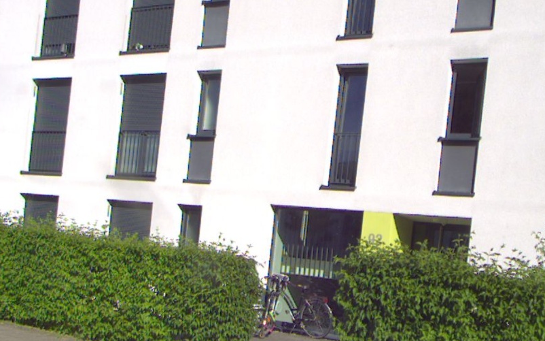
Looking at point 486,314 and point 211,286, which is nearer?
point 486,314

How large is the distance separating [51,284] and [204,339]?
3.13m

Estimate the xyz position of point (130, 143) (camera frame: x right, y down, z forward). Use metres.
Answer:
(-3.35, -0.57, 16.21)

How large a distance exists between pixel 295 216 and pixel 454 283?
8.76m

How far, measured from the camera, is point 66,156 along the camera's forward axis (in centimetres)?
1691

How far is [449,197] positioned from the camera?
1202 centimetres

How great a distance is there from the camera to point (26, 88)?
17.9 m

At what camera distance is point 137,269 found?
355 inches

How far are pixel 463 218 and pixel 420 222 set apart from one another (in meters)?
1.54

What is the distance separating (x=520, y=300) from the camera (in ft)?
19.8

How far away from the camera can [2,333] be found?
30.6 feet

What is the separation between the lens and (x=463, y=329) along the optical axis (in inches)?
247

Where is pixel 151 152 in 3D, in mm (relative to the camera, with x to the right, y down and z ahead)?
(-2797, -379, 15916)

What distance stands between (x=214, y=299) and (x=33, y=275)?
3.73m

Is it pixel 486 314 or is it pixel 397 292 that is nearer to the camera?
pixel 486 314

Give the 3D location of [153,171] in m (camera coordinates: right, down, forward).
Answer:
(-2.78, 0.06, 15.91)

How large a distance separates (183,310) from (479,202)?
19.4ft

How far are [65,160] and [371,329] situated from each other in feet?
39.3

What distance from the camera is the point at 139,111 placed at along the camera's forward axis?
53.3 feet

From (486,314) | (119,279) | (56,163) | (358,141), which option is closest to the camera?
(486,314)

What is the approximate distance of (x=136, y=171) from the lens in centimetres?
1606

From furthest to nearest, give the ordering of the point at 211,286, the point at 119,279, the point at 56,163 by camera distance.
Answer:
the point at 56,163
the point at 119,279
the point at 211,286

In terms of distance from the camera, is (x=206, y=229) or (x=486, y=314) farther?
(x=206, y=229)
